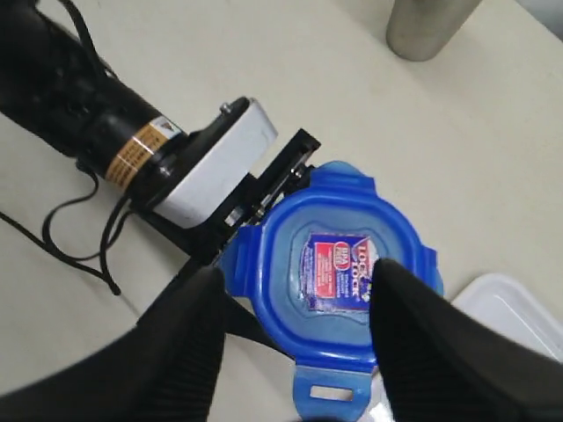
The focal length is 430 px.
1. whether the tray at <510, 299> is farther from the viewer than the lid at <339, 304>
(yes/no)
yes
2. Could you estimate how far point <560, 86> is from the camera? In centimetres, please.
about 46.3 cm
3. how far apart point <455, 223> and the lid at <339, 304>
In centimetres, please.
about 24.9 cm
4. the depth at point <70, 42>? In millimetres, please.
about 240 mm
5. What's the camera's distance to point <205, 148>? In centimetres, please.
about 21.1 cm
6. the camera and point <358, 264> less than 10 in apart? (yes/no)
yes
